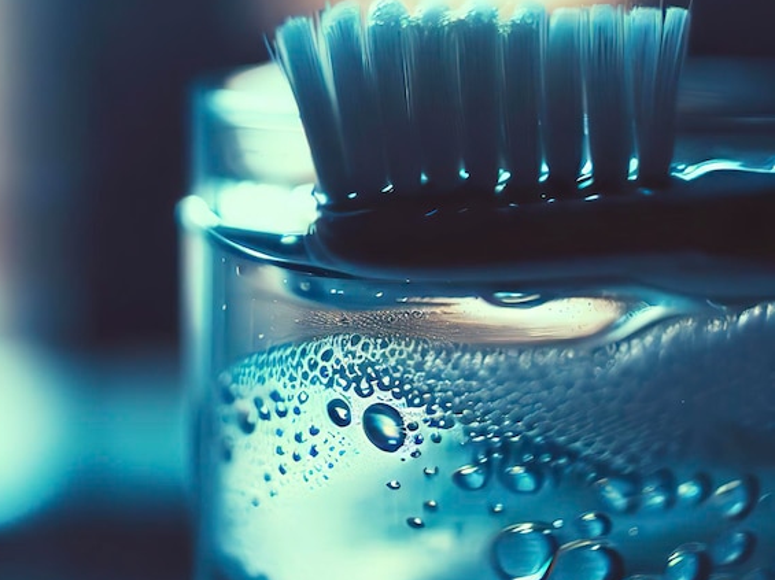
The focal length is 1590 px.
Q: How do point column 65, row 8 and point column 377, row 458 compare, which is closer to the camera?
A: I'd say point column 377, row 458.
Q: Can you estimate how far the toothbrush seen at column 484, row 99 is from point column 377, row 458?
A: About 2.6cm.
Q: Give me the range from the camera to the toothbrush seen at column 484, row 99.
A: The toothbrush seen at column 484, row 99 sits about 11.0cm away.
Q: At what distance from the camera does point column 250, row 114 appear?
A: 11.5cm from the camera.
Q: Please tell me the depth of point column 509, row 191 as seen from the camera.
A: Maybe 10.6cm.
